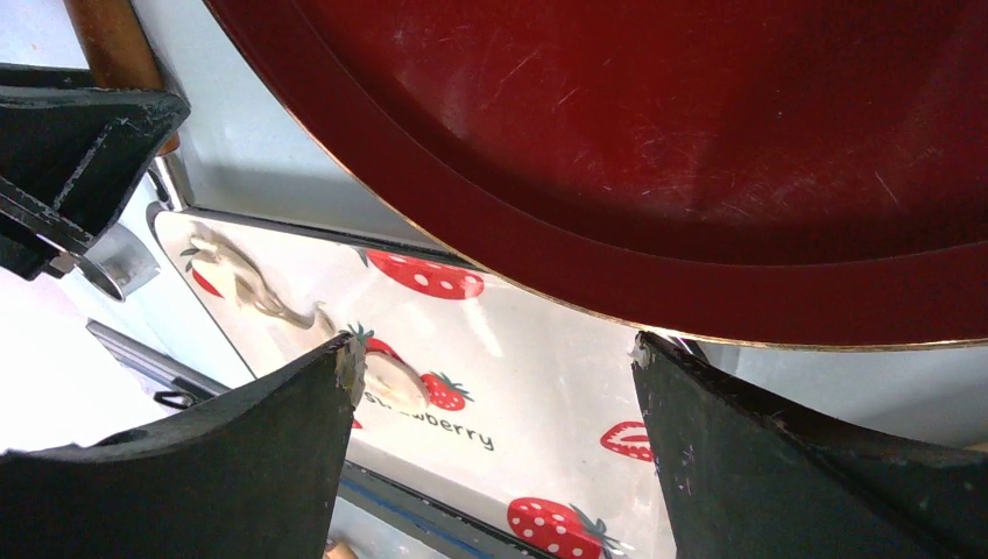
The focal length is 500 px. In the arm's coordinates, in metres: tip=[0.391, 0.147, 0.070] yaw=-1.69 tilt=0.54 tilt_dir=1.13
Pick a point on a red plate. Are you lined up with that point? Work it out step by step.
Red plate: at (701, 163)
Spot straight below the gripper: (542, 279)
Error right in the picture ≈ 0.037 m
Error up in the picture ≈ 0.044 m
Picture right, in the arm's axes = (cos(yaw), sin(yaw)) = (cos(-1.69), sin(-1.69)) = (-0.119, -0.993)
Picture up, in the arm's axes = (-sin(yaw), cos(yaw)) = (0.993, -0.119)
Move = error right · picture right + error up · picture up = 0.037 · (-0.119, -0.993) + 0.044 · (0.993, -0.119) = (0.039, -0.042) m
New position = tip + move = (0.391, 0.147) + (0.039, -0.042) = (0.430, 0.105) m
Length of the move = √(0.039² + (-0.042)²) = 0.057 m
Lined up (within 0.02 m)? 0.057 ≥ 0.02, so no
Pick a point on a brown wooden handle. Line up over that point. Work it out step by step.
Brown wooden handle: at (118, 52)
Spot straight below the gripper: (542, 279)
Error right in the picture ≈ -0.215 m
Error up in the picture ≈ 0.042 m
Picture right, in the arm's axes = (cos(yaw), sin(yaw)) = (cos(-1.69), sin(-1.69)) = (-0.119, -0.993)
Picture up, in the arm's axes = (-sin(yaw), cos(yaw)) = (0.993, -0.119)
Move = error right · picture right + error up · picture up = -0.215 · (-0.119, -0.993) + 0.042 · (0.993, -0.119) = (0.067, 0.208) m
New position = tip + move = (0.391, 0.147) + (0.067, 0.208) = (0.458, 0.355) m
Length of the move = √(0.067² + 0.208²) = 0.219 m
Lined up before moving (within 0.02 m)? 0.219 ≥ 0.02, so no
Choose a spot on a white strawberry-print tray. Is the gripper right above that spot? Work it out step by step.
White strawberry-print tray: at (523, 447)
Spot straight below the gripper: (542, 279)
Error right in the picture ≈ -0.016 m
Error up in the picture ≈ -0.161 m
Picture right, in the arm's axes = (cos(yaw), sin(yaw)) = (cos(-1.69), sin(-1.69)) = (-0.119, -0.993)
Picture up, in the arm's axes = (-sin(yaw), cos(yaw)) = (0.993, -0.119)
Move = error right · picture right + error up · picture up = -0.016 · (-0.119, -0.993) + (-0.161) · (0.993, -0.119) = (-0.158, 0.035) m
New position = tip + move = (0.391, 0.147) + (-0.158, 0.035) = (0.233, 0.182) m
Length of the move = √((-0.158)² + 0.035²) = 0.162 m
Lined up (within 0.02 m)? 0.162 ≥ 0.02, so no
